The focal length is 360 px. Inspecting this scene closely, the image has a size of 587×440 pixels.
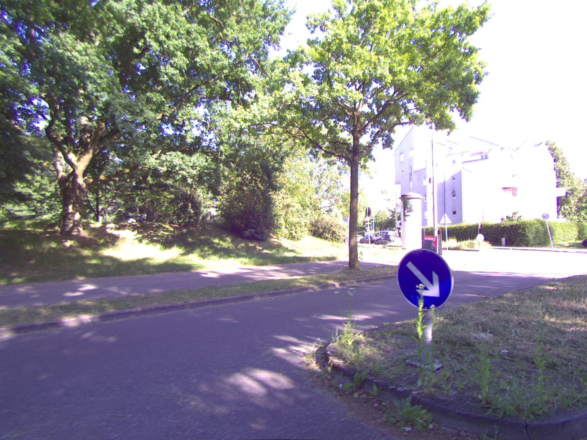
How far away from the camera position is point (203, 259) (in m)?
16.8

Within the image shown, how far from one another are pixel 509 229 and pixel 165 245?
120 ft

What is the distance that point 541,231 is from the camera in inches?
1540

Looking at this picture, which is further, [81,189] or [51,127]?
[81,189]

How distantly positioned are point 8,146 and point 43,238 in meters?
7.62

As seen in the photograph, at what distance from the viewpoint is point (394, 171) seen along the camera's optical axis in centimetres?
7059

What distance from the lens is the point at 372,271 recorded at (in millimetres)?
13329

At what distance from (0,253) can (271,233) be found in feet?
53.1

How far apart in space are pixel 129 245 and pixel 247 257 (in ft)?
20.8

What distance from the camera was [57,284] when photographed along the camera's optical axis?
35.8 ft

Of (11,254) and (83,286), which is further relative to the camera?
(11,254)

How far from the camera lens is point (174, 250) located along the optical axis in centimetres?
1865

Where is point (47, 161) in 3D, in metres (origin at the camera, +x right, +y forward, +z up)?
(-7.10, 10.21, 1.63)

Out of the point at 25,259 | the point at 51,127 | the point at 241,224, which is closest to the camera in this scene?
the point at 25,259

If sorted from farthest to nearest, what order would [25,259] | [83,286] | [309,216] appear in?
1. [309,216]
2. [25,259]
3. [83,286]

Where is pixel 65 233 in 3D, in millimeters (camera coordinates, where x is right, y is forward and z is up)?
(-11796, 18306, -685)

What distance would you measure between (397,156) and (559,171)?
3722 centimetres

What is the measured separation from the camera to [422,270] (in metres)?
3.67

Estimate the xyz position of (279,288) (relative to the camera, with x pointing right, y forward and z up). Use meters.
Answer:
(-0.40, 10.11, -1.86)

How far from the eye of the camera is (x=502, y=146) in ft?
182

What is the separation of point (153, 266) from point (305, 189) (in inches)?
642

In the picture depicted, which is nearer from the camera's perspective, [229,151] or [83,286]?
[83,286]

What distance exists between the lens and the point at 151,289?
10227 millimetres
